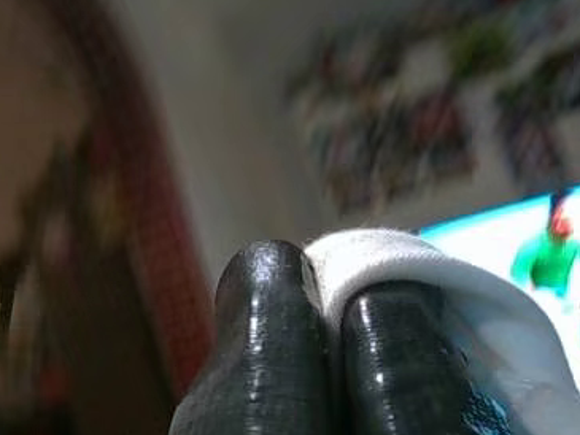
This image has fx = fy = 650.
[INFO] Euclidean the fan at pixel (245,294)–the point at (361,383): Fan not visible.
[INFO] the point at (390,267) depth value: 0.084 m.
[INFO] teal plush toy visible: NO.
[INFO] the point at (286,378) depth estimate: 0.064 m.
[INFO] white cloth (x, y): (525,369)
